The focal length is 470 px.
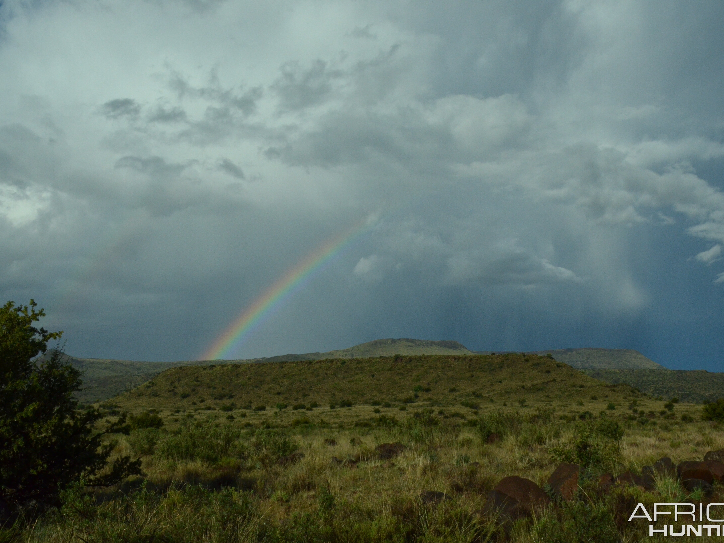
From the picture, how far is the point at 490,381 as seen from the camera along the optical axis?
7692 cm

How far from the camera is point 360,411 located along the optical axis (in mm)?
51552

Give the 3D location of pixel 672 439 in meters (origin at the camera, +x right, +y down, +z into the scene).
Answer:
(12.09, 6.55, 17.78)

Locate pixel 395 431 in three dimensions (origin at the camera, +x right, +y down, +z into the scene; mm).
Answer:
(1443, 6824, 19852)

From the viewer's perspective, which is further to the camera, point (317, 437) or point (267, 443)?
point (317, 437)

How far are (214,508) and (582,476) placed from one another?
6.31m

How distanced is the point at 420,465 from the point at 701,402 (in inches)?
3017

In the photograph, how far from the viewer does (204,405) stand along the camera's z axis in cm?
7420

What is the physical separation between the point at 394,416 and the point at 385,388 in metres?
40.9

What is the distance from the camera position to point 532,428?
58.2 feet

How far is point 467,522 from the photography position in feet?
23.2

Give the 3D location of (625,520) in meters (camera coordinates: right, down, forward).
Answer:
(4.08, 3.86, 7.10)

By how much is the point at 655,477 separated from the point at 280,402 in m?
70.6

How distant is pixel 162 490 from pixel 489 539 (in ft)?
23.8

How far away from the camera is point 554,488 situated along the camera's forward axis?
8.50 m

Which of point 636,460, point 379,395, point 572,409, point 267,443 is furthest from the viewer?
point 379,395

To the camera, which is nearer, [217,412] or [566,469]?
[566,469]

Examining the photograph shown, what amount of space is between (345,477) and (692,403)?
224 feet

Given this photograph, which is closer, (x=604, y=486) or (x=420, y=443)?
(x=604, y=486)

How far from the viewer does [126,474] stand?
9.91 m

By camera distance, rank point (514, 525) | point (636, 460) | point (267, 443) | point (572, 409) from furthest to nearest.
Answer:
point (572, 409)
point (267, 443)
point (636, 460)
point (514, 525)

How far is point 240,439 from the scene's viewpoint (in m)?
20.1

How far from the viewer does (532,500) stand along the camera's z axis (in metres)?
7.66
